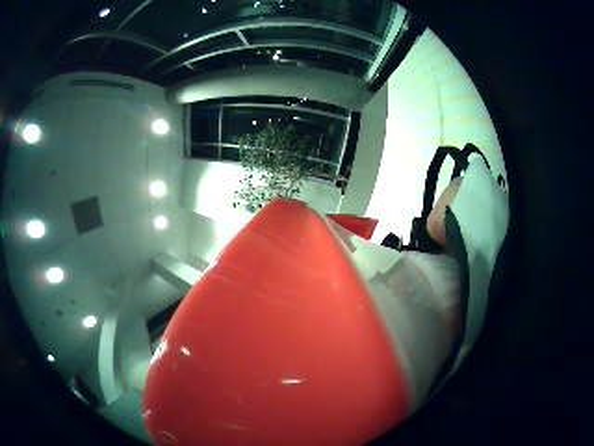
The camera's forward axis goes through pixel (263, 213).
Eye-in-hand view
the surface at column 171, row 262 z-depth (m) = 3.09
